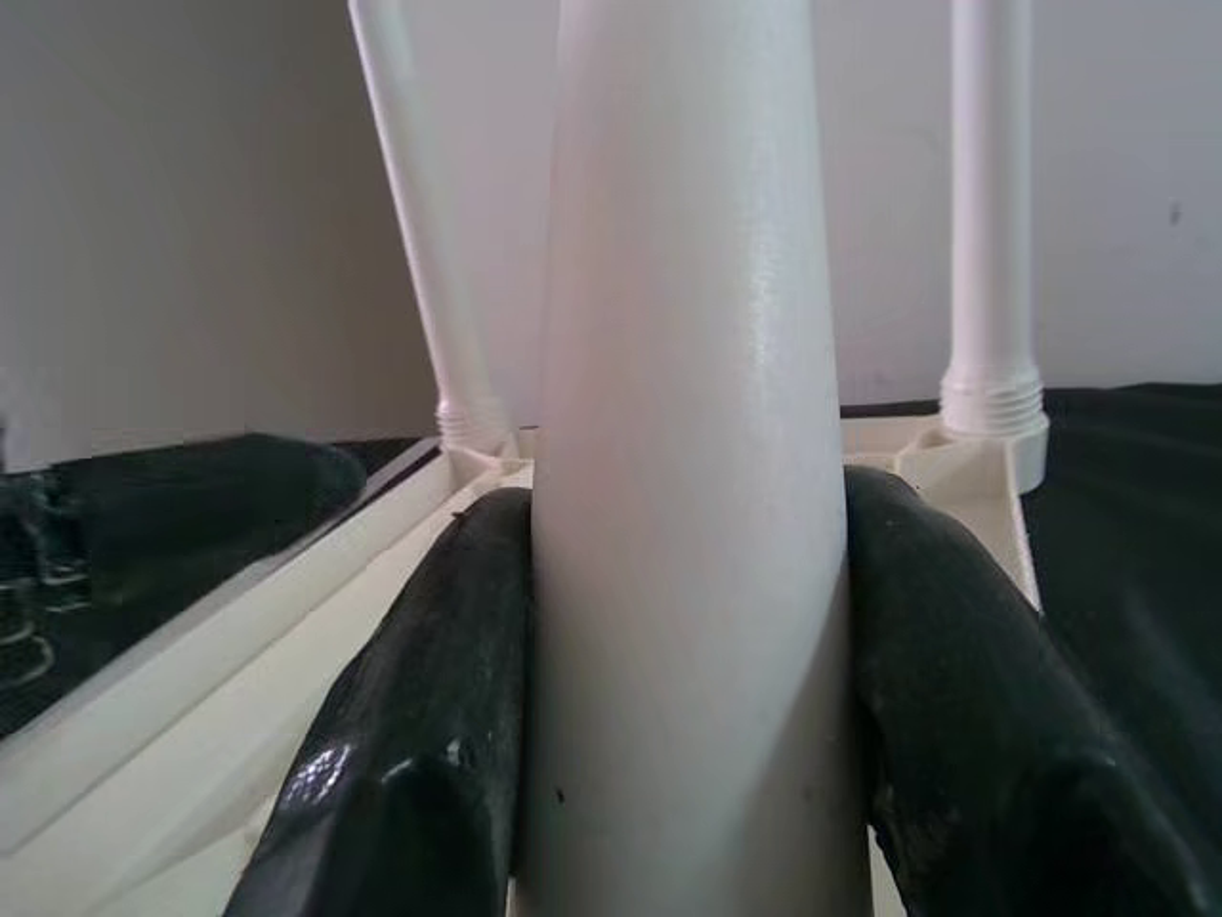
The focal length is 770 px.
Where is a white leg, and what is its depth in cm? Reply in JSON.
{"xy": [694, 768], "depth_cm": 6.5}
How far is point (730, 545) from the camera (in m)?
0.068
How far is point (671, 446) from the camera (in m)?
0.070
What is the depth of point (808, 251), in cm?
7.8
